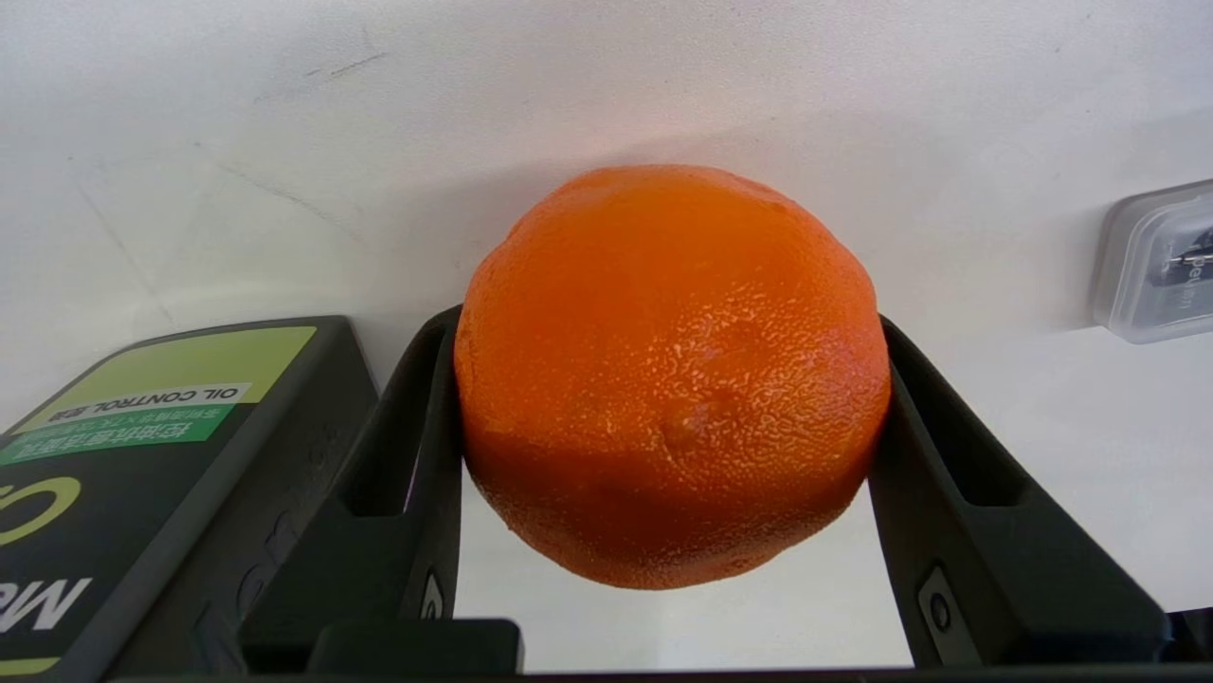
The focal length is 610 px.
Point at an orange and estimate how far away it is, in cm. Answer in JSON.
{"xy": [672, 376], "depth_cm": 8.0}
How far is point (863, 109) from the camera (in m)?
0.135
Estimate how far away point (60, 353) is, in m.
0.156
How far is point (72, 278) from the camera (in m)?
0.146
